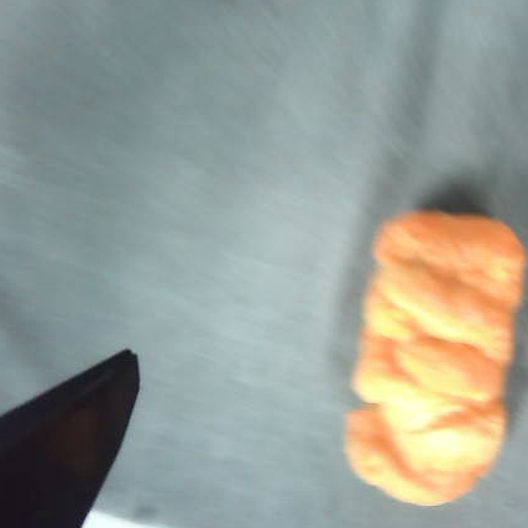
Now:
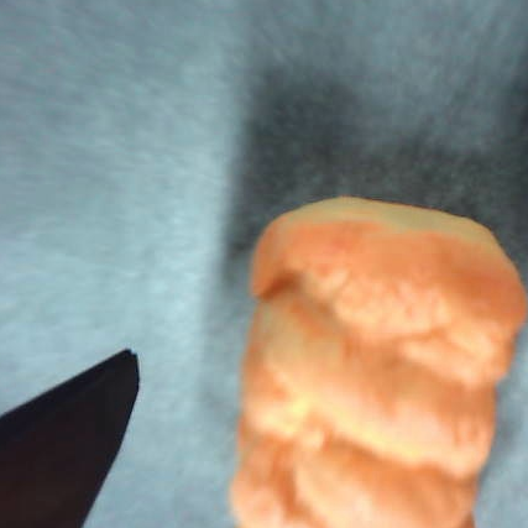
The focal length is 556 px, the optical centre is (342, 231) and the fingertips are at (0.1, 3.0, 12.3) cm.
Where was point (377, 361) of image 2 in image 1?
[445, 282]
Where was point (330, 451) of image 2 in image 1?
[418, 338]
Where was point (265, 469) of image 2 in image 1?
[378, 351]
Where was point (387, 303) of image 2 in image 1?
[450, 252]
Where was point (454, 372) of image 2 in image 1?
[486, 290]
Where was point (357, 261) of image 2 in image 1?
[435, 231]
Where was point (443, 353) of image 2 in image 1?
[480, 280]
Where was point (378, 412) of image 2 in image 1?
[447, 307]
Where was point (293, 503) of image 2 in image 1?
[395, 368]
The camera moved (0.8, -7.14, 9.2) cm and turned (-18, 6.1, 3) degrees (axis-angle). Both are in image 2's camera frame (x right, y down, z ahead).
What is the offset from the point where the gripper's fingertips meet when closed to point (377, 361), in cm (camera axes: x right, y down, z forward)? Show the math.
In image 1: (445, 282)
Lens distortion: small
Without the rotation = (445, 282) rotated by (18, -6.1, -3) degrees = (384, 102)
Disparity in y = 102 - 361 = -259 px
Pixels from centre = 102 - 231 = -129 px
Depth = (focal length * move down - pixels from centre * move ahead) / disparity = (556 * (-7.14) - (-129) * 9.2) / (-259) = (-3969.84 - (-1186.8)) / (-259) = -2783.04 / (-259) = 10.7 cm
Right of the camera = (x - centre x) * depth / focal length = (377 - 342) * 10.7 / 556 = 0.7 cm
Down from the camera = (y - centre y) * depth / focal length = (361 - 231) * 10.7 / 556 = 2.5 cm
From the fingertips = (right, down, depth) - fingertips = (0.7, 2.5, 10.7) - (0.1, 3.0, 12.3) = (0.6, -0.5, -1.6) cm
Would the fingertips close on that exact spot? maybe
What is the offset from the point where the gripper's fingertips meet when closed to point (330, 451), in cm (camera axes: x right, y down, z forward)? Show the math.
In image 1: (418, 338)
Lens distortion: small
Without the rotation = (418, 338) rotated by (18, -6.1, -3) degrees = (358, 159)
Disparity in y = 159 - 451 = -292 px
Pixels from centre = 159 - 231 = -72 px
Depth = (focal length * move down - pixels from centre * move ahead) / disparity = (556 * (-7.14) - (-72) * 9.2) / (-292) = (-3969.84 - (-662.4)) / (-292) = -3307.44 / (-292) = 11.3 cm
Right of the camera = (x - centre x) * depth / focal length = (330 - 342) * 11.3 / 556 = -0.2 cm
Down from the camera = (y - centre y) * depth / focal length = (451 - 231) * 11.3 / 556 = 4.5 cm
From the fingertips = (right, down, depth) - fingertips = (-0.2, 4.5, 11.3) - (0.1, 3.0, 12.3) = (-0.3, 1.5, -1.0) cm
Would the fingertips close on that exact spot? maybe
